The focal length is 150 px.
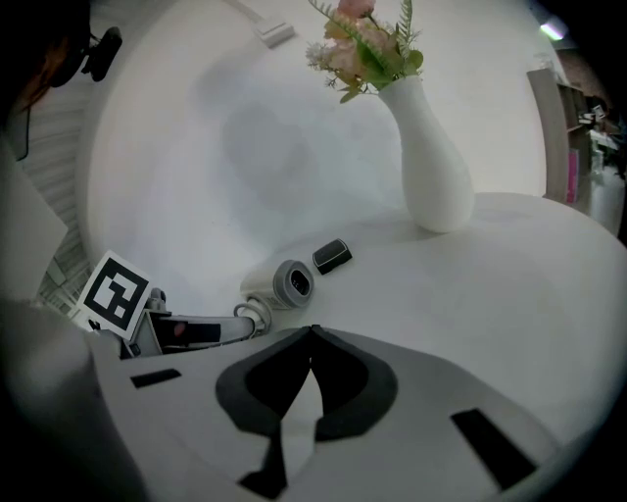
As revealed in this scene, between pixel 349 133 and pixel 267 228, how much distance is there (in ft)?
1.15

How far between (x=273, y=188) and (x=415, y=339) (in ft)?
1.41

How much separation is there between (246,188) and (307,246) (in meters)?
0.25

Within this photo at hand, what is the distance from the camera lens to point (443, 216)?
0.491ft

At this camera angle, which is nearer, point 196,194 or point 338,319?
point 338,319

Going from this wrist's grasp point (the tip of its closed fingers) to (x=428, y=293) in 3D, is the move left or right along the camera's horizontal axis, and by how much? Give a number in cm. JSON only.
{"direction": "right", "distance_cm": 12.4}

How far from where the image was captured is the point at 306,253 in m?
0.36

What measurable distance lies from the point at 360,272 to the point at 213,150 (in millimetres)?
503

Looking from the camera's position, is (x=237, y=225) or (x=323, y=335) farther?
(x=237, y=225)

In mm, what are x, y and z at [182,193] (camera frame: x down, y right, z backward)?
(-210, -460, -401)

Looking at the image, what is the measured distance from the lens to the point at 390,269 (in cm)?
18.0

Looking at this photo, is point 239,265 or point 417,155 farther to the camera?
point 239,265

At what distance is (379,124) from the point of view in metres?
0.28

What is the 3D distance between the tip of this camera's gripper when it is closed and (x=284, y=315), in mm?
129

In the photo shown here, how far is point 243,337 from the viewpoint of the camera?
161mm

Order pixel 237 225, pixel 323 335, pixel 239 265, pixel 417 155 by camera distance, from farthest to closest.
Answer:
1. pixel 239 265
2. pixel 237 225
3. pixel 417 155
4. pixel 323 335

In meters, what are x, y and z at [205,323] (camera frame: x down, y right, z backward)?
(0.073, -0.113, -0.126)

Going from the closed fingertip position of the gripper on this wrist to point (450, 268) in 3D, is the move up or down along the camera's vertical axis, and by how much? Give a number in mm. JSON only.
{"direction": "up", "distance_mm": 37}

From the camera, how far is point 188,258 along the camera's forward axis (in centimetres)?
54.7

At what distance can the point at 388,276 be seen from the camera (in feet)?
0.57

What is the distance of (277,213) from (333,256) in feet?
0.84

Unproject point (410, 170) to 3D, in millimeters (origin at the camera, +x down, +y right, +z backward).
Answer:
(-105, 123, -153)

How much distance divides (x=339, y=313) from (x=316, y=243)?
0.23 meters

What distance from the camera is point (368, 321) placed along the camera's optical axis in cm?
14.2

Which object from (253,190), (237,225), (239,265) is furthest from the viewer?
(239,265)

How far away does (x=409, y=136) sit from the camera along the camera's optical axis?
130 mm

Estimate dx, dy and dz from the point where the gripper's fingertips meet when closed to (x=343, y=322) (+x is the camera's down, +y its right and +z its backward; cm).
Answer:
(2.6, 4.1, -5.2)
